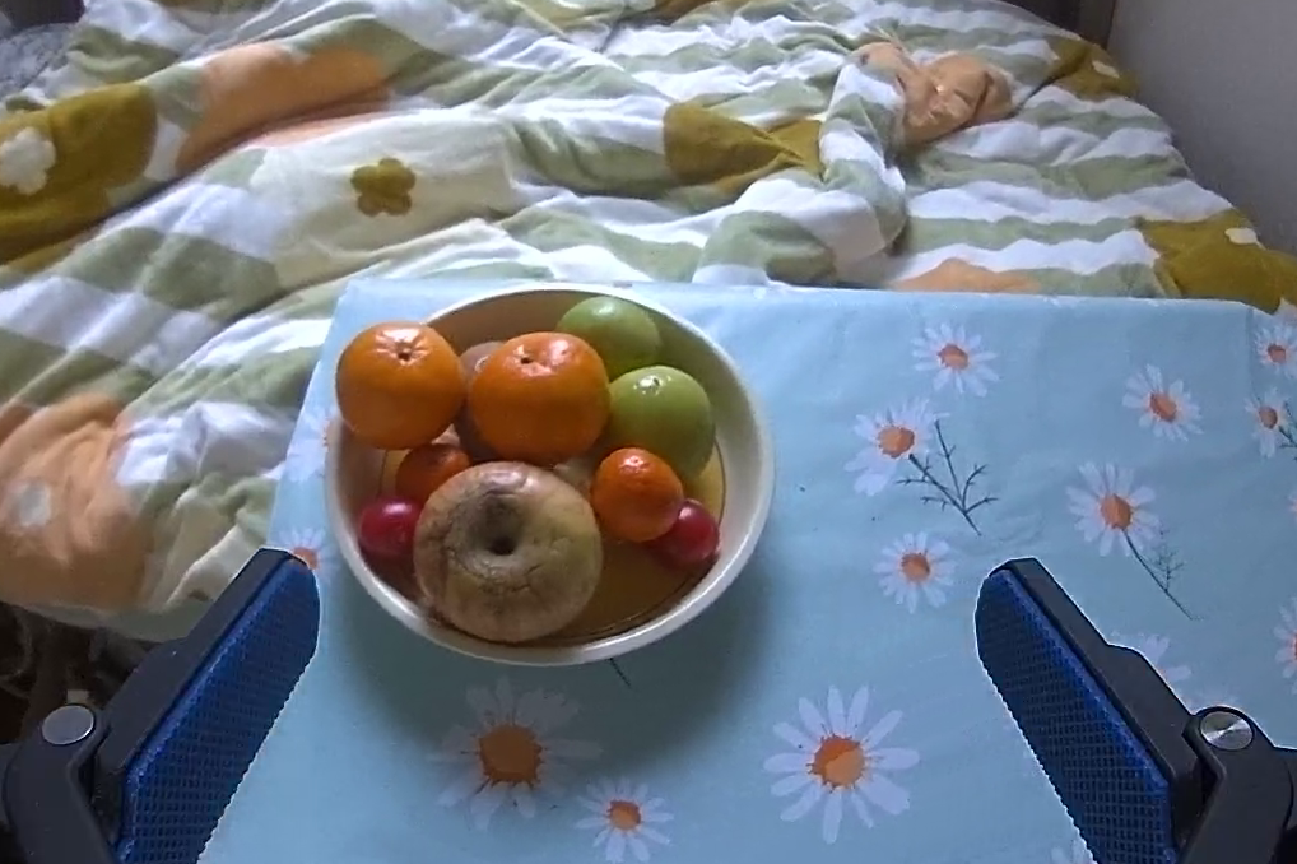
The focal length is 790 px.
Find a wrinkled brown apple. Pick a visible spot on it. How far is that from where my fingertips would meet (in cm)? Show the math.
Where the fingertips would meet: at (650, 540), depth ≈ 13.1 cm
Wrinkled brown apple: at (511, 553), depth ≈ 28.0 cm
Forward = object depth - fingertip depth = 28.0 - 13.1 = 14.9 cm
Right of the fingertips ≈ -5.2 cm
Down from the fingertips ≈ 4.6 cm
Straight-line distance = √(forward² + right² + down²) = √(14.9² + (-5.2)² + 4.6²) = 16.4 cm
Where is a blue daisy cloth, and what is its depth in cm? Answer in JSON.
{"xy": [786, 835], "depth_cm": 26.0}
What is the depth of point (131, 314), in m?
0.64
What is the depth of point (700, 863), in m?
0.25
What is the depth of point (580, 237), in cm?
74.0
